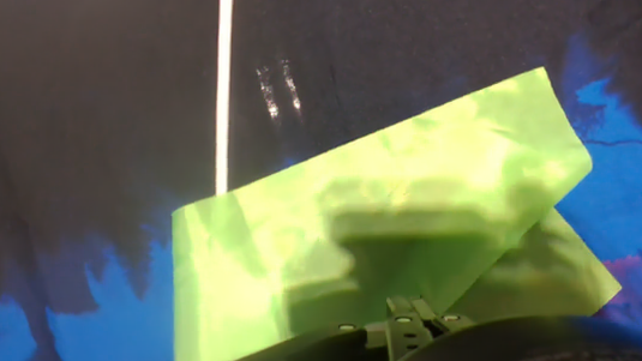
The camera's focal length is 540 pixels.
pixel [616, 72] distance from lens = 368 millimetres
pixel [88, 313] depth value = 367 millimetres
depth of pixel [100, 184] = 361 millimetres
